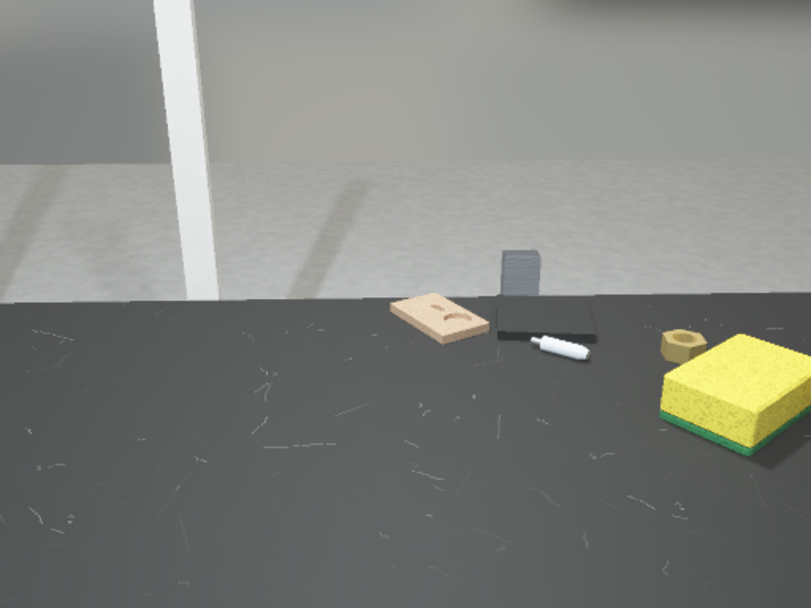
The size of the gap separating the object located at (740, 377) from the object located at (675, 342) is 26 mm.
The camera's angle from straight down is 67°.
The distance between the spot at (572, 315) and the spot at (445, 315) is 117 mm.
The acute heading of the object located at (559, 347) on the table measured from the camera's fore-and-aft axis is 56°.
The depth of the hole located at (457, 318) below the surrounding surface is 5 mm.
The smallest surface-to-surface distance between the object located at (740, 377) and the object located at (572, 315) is 107 mm.
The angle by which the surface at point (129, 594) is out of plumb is 90°.
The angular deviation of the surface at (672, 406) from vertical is 1°.
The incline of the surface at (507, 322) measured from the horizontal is 0°.
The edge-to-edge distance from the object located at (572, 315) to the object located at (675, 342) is 55 mm.
